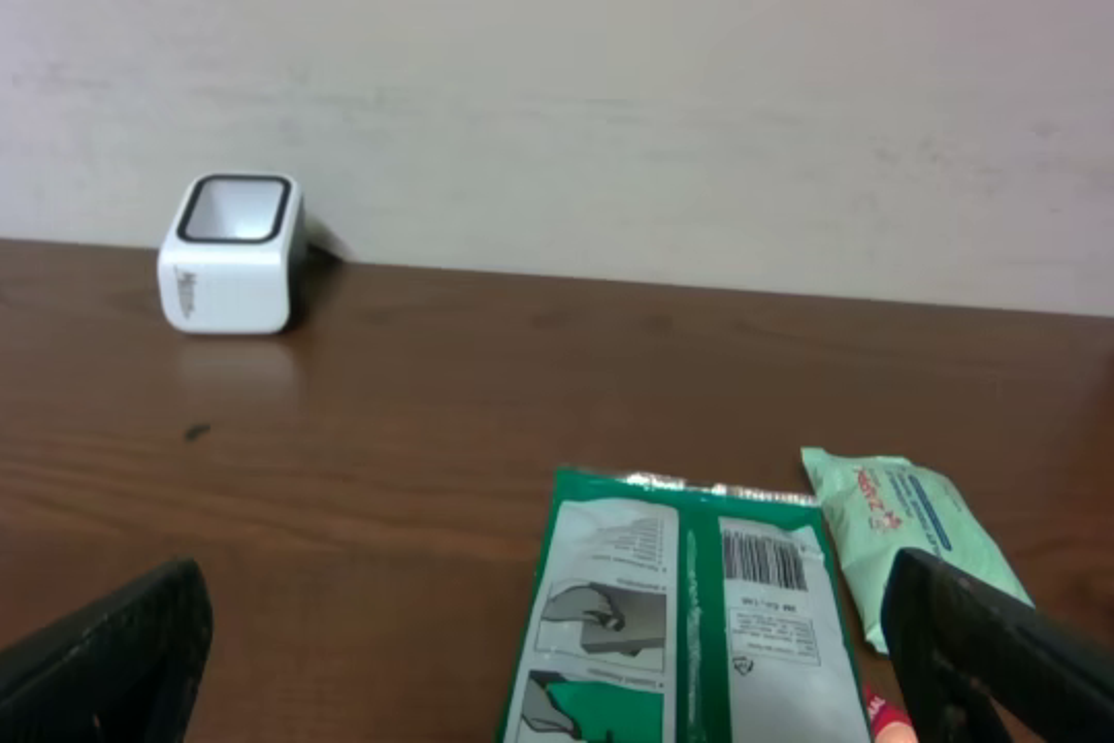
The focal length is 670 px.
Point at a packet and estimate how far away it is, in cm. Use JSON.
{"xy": [685, 638], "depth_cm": 27.0}
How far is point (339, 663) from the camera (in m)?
0.271
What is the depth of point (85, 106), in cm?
56.3
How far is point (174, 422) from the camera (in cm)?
39.9
